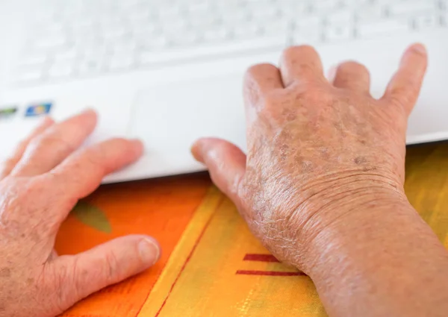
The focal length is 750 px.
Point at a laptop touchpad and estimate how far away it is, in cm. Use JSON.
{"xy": [189, 113], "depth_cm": 46.6}
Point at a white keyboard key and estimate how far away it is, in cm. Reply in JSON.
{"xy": [210, 50], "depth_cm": 50.0}
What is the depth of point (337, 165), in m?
0.367
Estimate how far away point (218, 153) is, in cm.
41.6
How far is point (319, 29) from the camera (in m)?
0.486
